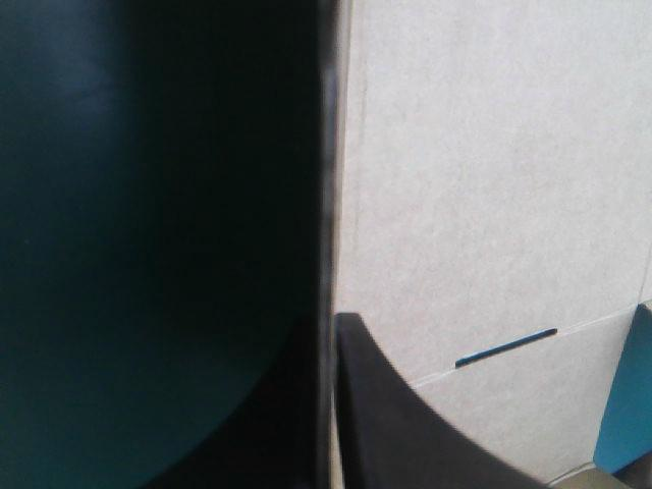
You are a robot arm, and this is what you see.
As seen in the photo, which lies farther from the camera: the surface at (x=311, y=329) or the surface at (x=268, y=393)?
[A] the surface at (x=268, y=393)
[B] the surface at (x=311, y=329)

B

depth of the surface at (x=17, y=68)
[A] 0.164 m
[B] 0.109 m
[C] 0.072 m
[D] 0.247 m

B

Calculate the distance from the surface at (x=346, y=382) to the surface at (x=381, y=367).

0.008 m.

